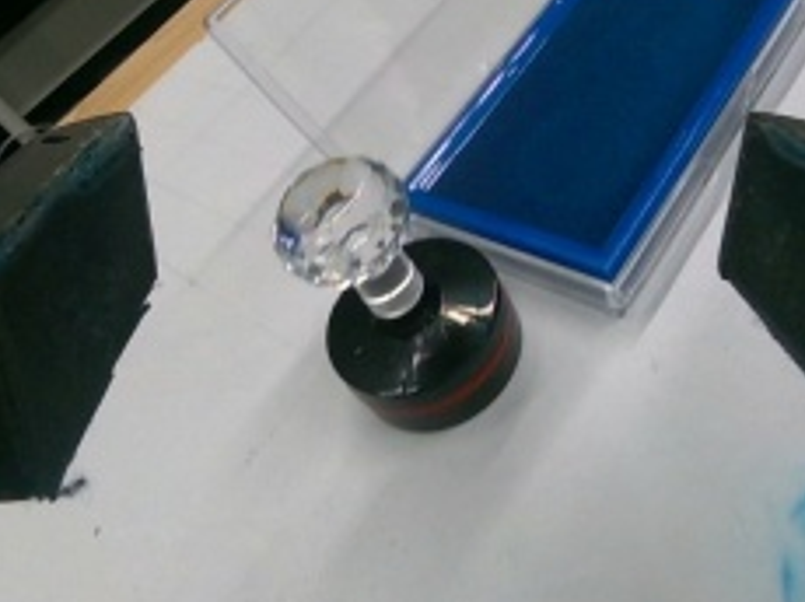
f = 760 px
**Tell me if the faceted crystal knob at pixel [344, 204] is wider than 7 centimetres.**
Nope

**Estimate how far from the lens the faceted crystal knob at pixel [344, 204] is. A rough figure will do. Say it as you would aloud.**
Eighteen centimetres

